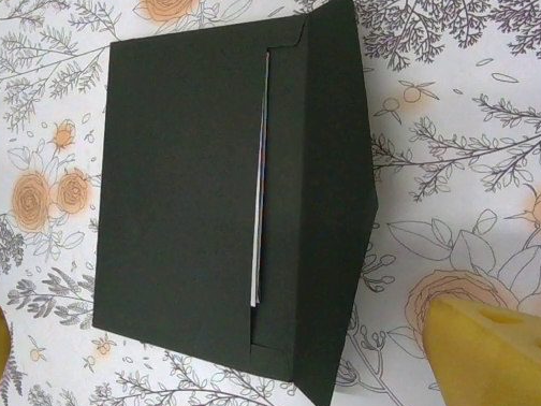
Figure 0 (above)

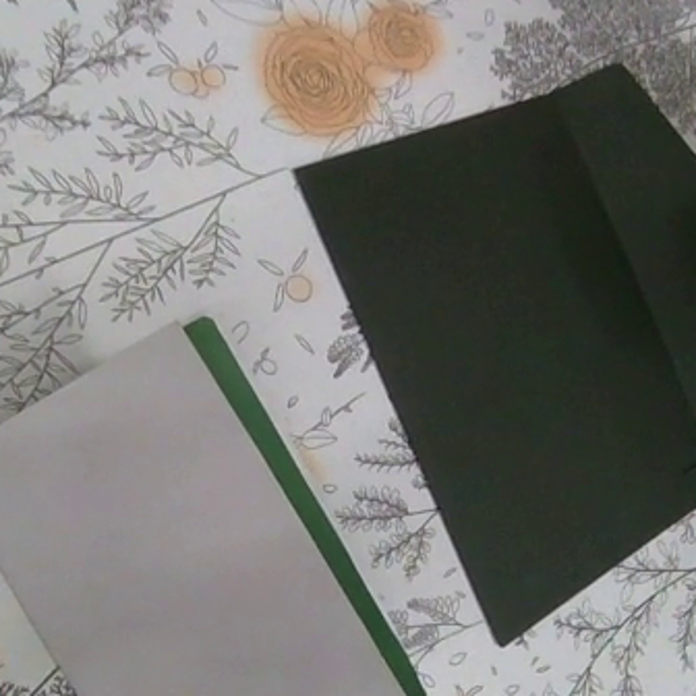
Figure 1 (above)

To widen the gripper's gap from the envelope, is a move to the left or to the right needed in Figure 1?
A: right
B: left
B
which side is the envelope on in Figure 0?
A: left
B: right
A
